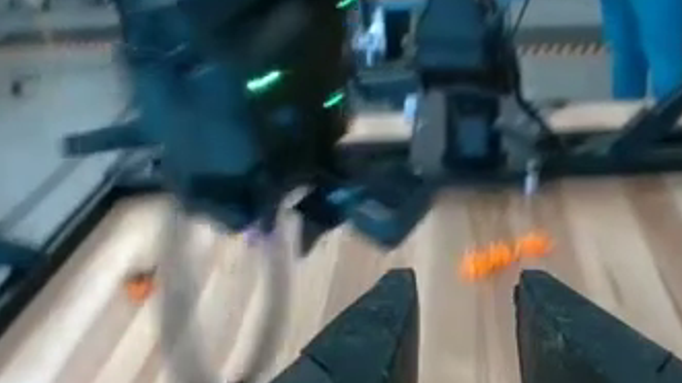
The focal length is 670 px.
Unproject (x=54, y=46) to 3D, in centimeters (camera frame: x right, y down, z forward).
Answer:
(-201.9, -103.5, 496.6)

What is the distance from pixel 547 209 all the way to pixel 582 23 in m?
3.296

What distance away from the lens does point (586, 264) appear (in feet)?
1.666

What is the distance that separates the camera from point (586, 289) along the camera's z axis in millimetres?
480

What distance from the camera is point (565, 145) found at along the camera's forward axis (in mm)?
645

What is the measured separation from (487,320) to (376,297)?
39.7cm

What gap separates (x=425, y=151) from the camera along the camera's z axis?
65.8 centimetres

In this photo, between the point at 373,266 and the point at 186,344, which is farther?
the point at 373,266

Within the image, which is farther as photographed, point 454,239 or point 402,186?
point 454,239

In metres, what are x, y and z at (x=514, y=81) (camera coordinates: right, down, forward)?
(0.161, -0.102, 0.605)

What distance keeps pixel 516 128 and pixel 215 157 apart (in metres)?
0.411

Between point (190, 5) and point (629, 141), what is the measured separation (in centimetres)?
48.7

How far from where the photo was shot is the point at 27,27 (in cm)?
531.3

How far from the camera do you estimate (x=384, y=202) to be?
1.201 feet

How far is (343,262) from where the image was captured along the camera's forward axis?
55.9cm

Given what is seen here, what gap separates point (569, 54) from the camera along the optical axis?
3.339 m

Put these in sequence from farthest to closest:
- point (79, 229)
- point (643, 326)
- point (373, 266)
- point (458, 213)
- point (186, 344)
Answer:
point (79, 229), point (458, 213), point (373, 266), point (186, 344), point (643, 326)

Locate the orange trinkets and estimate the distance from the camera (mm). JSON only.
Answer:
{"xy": [509, 250], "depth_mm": 537}
